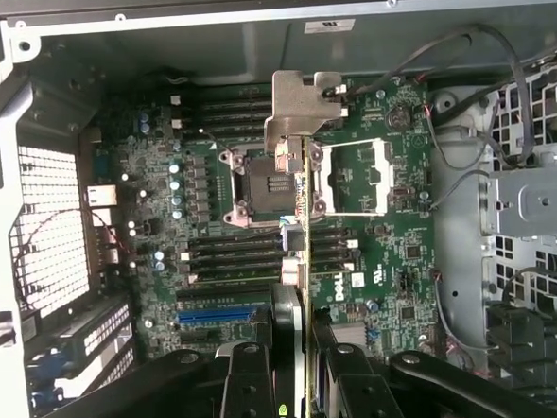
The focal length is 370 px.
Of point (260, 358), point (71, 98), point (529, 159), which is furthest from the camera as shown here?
point (529, 159)

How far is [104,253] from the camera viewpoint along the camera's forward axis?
324 mm

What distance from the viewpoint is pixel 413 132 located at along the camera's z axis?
13.56 inches

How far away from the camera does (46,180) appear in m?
0.255

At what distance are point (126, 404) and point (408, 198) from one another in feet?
1.027

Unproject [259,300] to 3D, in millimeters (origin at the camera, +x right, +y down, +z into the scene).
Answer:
(-18, 85, 346)

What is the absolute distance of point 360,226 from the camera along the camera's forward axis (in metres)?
0.347

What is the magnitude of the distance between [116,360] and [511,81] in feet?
1.387

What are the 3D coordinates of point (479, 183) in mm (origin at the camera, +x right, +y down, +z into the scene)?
(198, -25, 367)

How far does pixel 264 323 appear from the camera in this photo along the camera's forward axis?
131mm

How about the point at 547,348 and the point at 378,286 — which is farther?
the point at 378,286

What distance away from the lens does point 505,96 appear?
0.333 metres

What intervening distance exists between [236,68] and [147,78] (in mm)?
75

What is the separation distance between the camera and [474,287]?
372mm

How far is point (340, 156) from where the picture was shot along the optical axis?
343 mm

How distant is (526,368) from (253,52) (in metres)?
0.312

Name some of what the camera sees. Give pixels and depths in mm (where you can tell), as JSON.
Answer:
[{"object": "case", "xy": [253, 21], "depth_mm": 190}, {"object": "gpu", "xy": [301, 119]}, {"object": "motherboard", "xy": [384, 252], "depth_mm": 350}]

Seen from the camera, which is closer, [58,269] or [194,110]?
[58,269]
